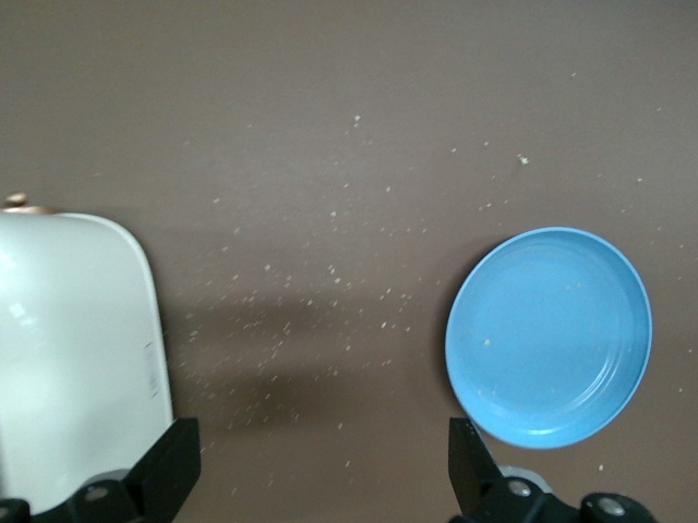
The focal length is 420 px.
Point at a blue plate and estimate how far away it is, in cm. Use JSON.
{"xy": [549, 331], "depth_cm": 39.0}
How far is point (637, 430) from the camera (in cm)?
42.1
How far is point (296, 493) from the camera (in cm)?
36.9
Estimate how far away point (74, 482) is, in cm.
19.3
